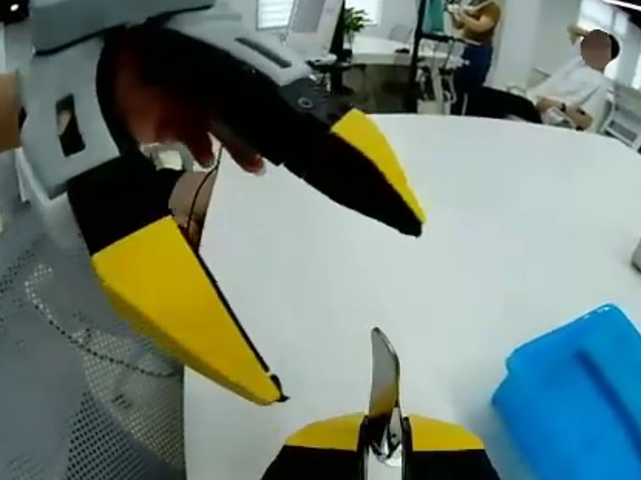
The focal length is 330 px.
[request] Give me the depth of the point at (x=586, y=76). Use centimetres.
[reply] 124.9 centimetres
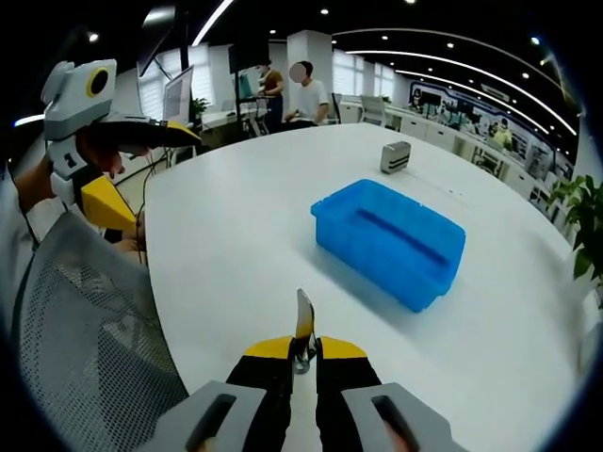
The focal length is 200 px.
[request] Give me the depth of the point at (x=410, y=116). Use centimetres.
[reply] 190.6 centimetres
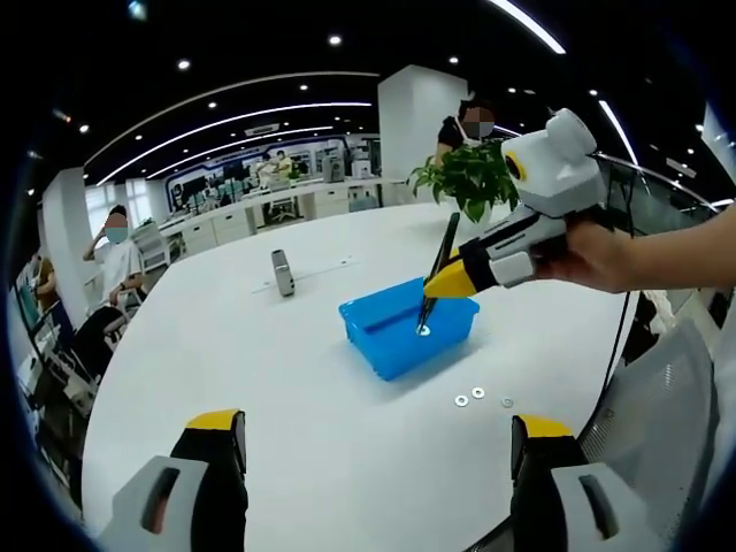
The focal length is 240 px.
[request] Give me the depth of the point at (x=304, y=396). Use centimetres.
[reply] 27.2 centimetres
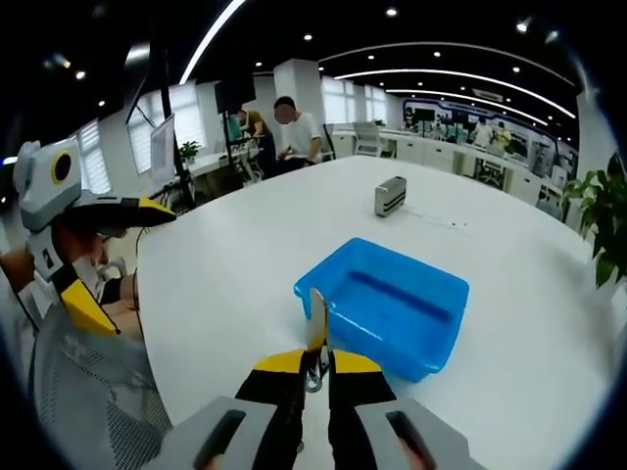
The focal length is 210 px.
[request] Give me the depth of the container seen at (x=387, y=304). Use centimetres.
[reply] 24.6 centimetres
